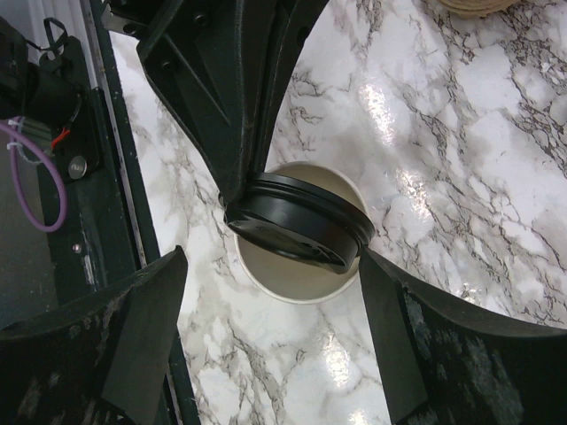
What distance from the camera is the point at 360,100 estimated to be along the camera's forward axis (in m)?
0.327

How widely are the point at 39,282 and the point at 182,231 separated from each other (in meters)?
0.225

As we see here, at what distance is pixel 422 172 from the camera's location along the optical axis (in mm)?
301

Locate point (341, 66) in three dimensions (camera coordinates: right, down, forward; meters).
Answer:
(0.054, -0.144, 0.338)

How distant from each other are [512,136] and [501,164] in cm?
2.4

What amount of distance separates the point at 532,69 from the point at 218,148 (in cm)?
27.5

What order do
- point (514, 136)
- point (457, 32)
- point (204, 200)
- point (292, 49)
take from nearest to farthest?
point (292, 49) → point (514, 136) → point (457, 32) → point (204, 200)

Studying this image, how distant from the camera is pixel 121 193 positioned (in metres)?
0.420

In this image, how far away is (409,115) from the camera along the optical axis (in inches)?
12.22

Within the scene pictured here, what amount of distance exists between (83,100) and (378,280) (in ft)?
1.525

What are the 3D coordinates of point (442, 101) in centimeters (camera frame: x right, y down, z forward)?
(13.7, -9.9, 30.2)

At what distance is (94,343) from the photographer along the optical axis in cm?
7.8

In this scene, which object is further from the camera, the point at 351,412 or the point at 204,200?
the point at 204,200

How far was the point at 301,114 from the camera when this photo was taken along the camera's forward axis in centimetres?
34.6

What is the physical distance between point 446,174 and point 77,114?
43.9cm

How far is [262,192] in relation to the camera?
165 millimetres

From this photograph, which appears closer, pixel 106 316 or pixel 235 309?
pixel 106 316

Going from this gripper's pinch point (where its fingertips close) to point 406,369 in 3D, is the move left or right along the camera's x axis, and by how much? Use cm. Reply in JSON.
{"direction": "right", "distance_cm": 3.9}

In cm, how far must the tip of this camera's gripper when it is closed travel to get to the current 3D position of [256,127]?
6.3

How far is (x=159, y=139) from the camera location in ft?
1.331

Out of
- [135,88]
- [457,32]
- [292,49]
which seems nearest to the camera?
[292,49]

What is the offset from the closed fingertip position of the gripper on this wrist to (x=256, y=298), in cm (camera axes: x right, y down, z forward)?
(-2.3, 6.3, 19.2)

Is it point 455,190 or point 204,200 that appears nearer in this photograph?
point 455,190

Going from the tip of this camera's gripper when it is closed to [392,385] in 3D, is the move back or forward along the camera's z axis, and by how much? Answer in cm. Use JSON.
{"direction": "back", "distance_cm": 4.2}

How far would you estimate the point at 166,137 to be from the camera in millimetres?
402

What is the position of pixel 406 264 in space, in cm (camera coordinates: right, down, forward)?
(10.3, 4.3, 29.7)

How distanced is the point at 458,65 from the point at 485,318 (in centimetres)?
29.1
